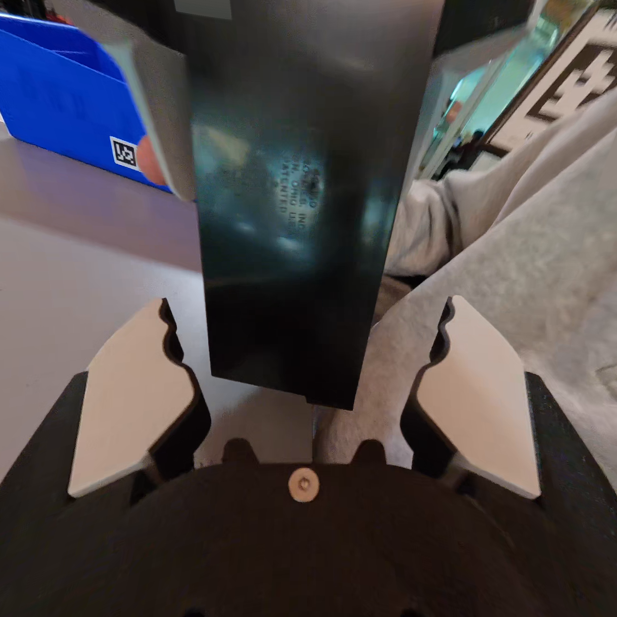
The straight-line distance between the surface at (x=194, y=239) and the surface at (x=457, y=73) is 10.8 in.
The distance between the lens and the surface at (x=194, y=239) is 11.5 in.
The surface at (x=239, y=233) appears at a camera distance of 3.9 in.
Looking at the surface at (x=60, y=196) and the surface at (x=559, y=400), what sits nearer the lens is the surface at (x=559, y=400).
